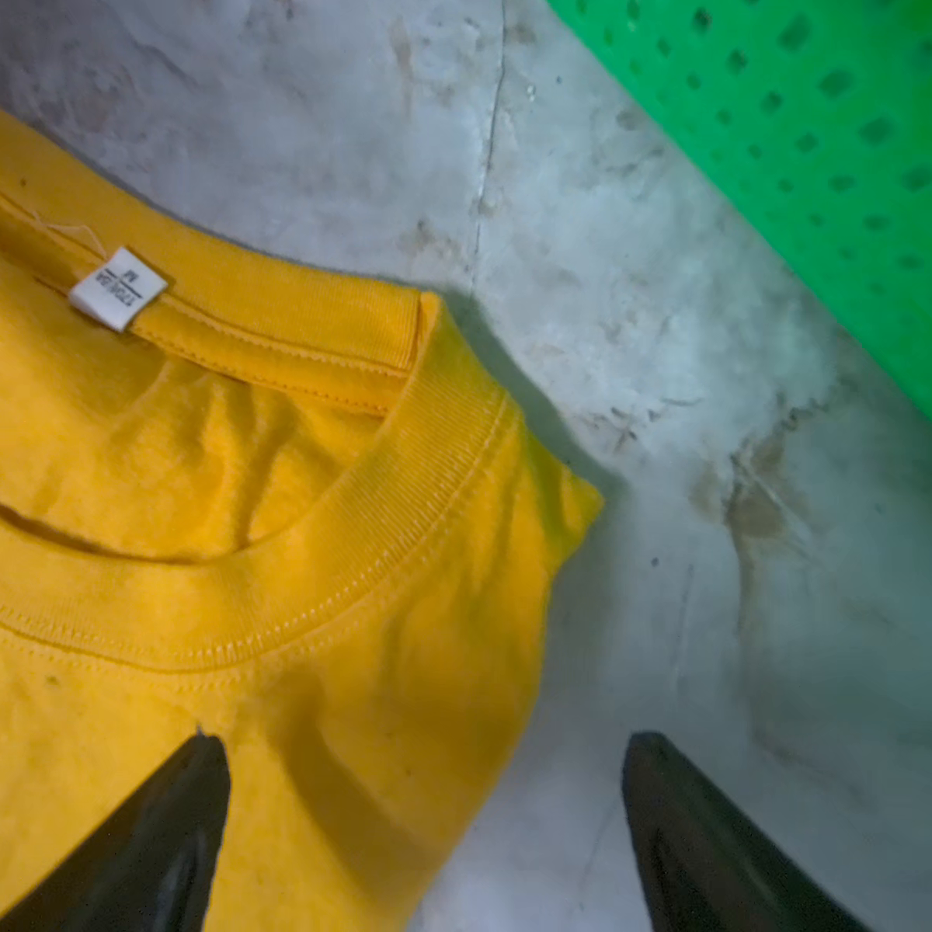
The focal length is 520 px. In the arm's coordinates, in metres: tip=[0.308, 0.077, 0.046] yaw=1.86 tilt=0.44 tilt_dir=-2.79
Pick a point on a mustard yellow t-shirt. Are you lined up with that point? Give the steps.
Mustard yellow t-shirt: pixel (53, 538)
Going straight down, the gripper lands at: (435, 702)
Error right in the picture ≈ -0.086 m
Error up in the picture ≈ 0.034 m
Picture right, in the arm's axes = (cos(yaw), sin(yaw)) = (cos(1.86), sin(1.86)) = (-0.285, 0.958)
Picture up, in the arm's axes = (-sin(yaw), cos(yaw)) = (-0.958, -0.285)
Move = error right × picture right + error up × picture up = -0.086 × (-0.285, 0.958) + 0.034 × (-0.958, -0.285) = (-0.008, -0.092) m
New position = tip + move = (0.308, 0.077) + (-0.008, -0.092) = (0.300, -0.015) m
Distance to move = √((-0.008)² + (-0.092)²) = 0.092 m
Lined up (within 0.02 m)? 0.092 ≥ 0.02, so no
